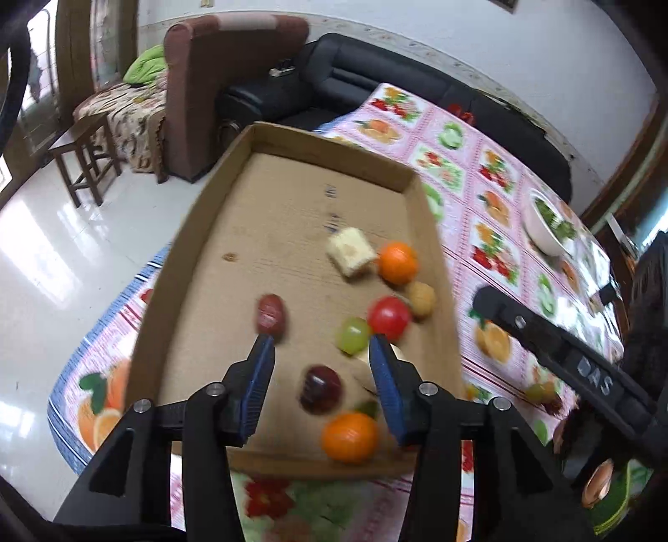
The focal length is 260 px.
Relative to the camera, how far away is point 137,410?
6.0 centimetres

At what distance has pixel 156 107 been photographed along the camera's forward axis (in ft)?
3.30

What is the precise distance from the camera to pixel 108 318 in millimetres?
146

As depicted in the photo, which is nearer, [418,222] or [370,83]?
[418,222]

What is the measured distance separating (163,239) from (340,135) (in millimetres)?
1069

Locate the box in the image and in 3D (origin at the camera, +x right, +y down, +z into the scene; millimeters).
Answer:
(175,267), at (-98, -4, 154)

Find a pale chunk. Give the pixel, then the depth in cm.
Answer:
(350,251), 19.4 cm

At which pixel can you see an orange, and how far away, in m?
[350,437], 0.120 m

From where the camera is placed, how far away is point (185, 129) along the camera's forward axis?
0.97m

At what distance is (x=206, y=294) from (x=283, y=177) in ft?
0.50

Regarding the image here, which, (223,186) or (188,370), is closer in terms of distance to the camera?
(188,370)

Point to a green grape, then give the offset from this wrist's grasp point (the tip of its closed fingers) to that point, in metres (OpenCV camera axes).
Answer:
[353, 334], offset (0.021, 0.005, 0.036)

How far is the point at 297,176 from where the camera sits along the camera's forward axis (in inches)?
10.45

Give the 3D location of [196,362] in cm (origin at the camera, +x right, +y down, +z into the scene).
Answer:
(-8.2, 5.8, 14.8)

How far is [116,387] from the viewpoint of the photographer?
0.12m

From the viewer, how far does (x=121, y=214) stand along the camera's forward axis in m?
1.08

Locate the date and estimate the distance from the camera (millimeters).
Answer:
[272, 315], 161 millimeters

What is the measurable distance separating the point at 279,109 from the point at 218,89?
337 millimetres

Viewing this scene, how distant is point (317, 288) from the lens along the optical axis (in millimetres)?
199

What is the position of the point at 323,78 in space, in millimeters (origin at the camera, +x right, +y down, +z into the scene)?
(13, -1129, 1173)

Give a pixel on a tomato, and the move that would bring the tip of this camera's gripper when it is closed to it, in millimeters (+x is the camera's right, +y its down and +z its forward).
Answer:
(389, 318), offset (47, -4, 41)

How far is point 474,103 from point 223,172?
58.45 inches

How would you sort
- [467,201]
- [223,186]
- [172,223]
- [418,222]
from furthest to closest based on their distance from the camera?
[172,223] → [467,201] → [418,222] → [223,186]
